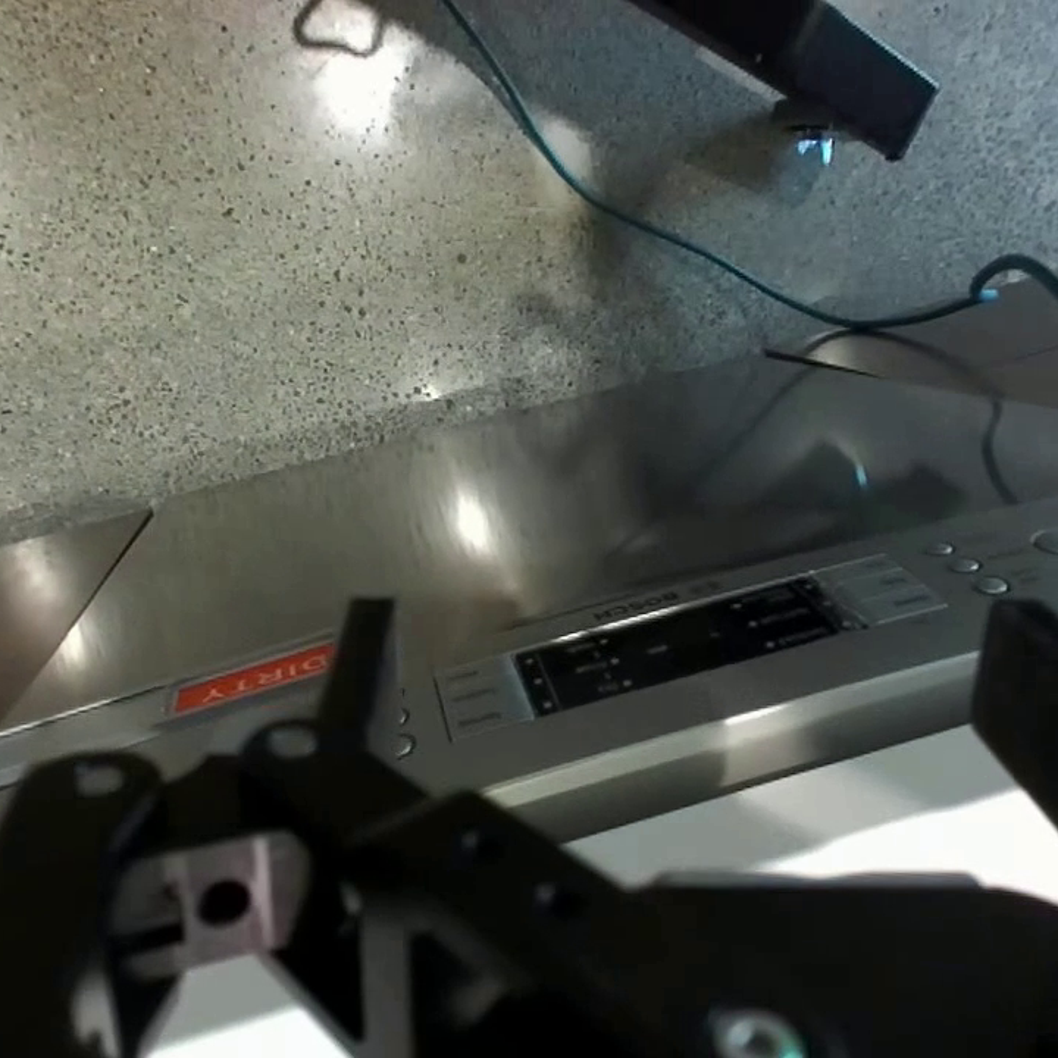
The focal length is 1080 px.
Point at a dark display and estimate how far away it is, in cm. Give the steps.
Position in the image: (639, 656)
Endpoints: (525, 686), (828, 604)
Apparent span = √((828 − 525)² + (686 − 604)²) = 314 px
Real span ≈ 11.5 cm
Distance from the camera = focal length × real span / apparent span = 1080 × 11.5 / 314 = 39.6 cm
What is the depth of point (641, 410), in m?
0.91
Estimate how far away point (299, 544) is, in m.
0.71
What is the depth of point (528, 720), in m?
0.36
